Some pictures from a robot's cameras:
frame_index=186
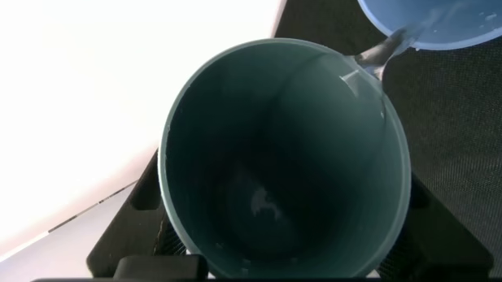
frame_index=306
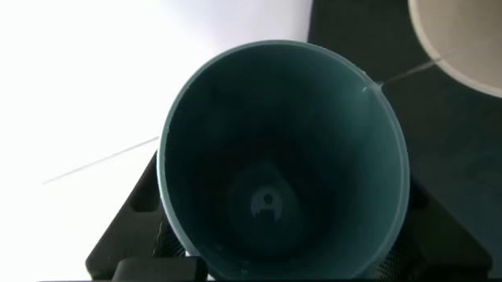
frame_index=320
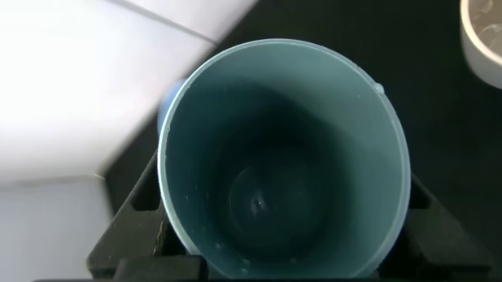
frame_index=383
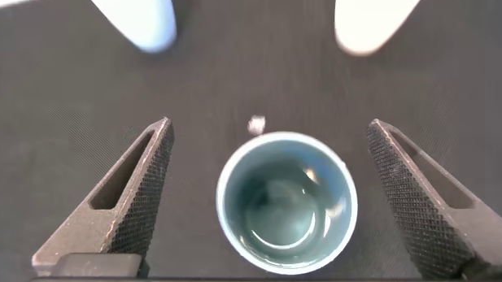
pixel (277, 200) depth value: 227mm
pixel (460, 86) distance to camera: 256mm
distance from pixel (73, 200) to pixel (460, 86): 390mm
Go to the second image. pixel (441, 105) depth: 201mm
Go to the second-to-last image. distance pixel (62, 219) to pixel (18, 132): 194mm
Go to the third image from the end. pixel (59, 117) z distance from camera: 367mm
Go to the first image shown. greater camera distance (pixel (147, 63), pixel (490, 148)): pixel (147, 63)
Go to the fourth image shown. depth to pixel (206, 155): 252mm
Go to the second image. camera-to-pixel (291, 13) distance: 302mm
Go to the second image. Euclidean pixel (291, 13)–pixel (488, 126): 217mm
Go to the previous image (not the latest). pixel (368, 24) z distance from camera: 248mm
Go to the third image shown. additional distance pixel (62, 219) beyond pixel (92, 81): 126mm
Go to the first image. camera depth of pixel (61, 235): 467mm
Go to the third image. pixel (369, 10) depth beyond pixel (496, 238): 65mm
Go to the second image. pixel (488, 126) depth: 179mm
